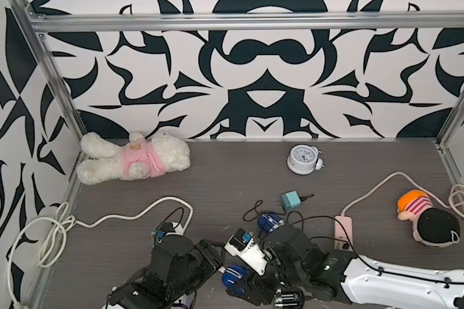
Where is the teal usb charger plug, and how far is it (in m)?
(291, 199), 1.051 m
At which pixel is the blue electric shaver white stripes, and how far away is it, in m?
(231, 275), 0.792 m
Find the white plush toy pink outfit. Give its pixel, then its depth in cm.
(103, 161), 103.3 cm
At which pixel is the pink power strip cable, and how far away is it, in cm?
(461, 197), 113.3 cm
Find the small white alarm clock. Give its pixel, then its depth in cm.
(302, 158), 112.6 cm
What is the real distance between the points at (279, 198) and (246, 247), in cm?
36.3
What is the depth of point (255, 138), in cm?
125.6
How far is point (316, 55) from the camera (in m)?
1.037
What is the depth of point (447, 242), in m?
0.921
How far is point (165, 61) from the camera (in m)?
1.042
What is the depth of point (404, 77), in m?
1.096
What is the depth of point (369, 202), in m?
1.076
